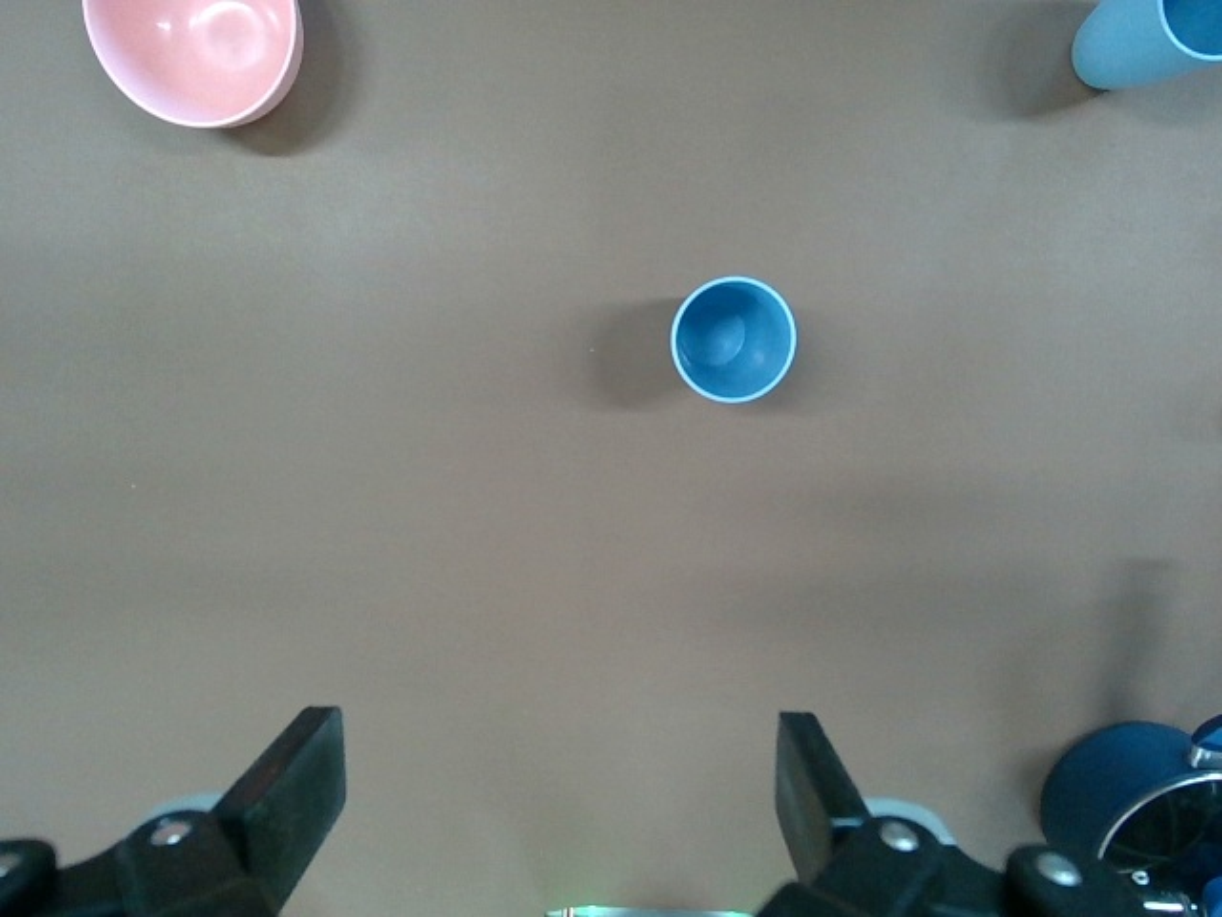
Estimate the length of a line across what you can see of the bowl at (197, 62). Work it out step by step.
Physical span ≈ 12.6 cm
Opposite edges: (102, 63), (298, 63)
Span in the image = 298 - 102 = 196 px
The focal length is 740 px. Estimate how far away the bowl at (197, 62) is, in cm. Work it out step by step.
Distance from the camera = focal length * physical span / span in the image = 740 * 12.6 / 196 = 47.6 cm
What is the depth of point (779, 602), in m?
0.614
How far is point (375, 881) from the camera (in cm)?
67.7
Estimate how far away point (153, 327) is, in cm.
56.6
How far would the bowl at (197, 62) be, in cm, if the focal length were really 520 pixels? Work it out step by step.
Distance from the camera = focal length * physical span / span in the image = 520 * 12.6 / 196 = 33.4 cm
